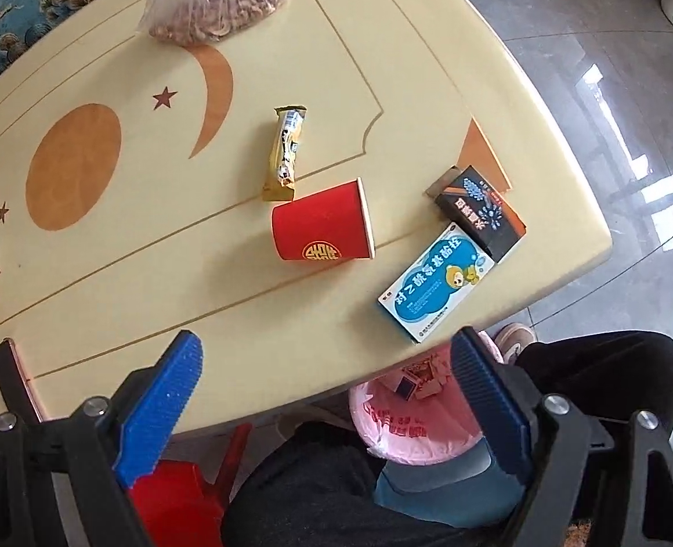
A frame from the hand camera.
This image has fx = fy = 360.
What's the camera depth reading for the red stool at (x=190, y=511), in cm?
Around 54.7 centimetres
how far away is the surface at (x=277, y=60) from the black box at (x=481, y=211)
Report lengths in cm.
Around 30.8 centimetres
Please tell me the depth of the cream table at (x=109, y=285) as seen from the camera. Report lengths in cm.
Around 37.5 centimetres
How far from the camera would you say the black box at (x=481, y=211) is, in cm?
Around 33.4 centimetres
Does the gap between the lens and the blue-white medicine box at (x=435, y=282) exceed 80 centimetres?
Nope
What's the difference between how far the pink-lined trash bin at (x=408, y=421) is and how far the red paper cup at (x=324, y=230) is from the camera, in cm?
Around 34.3 centimetres
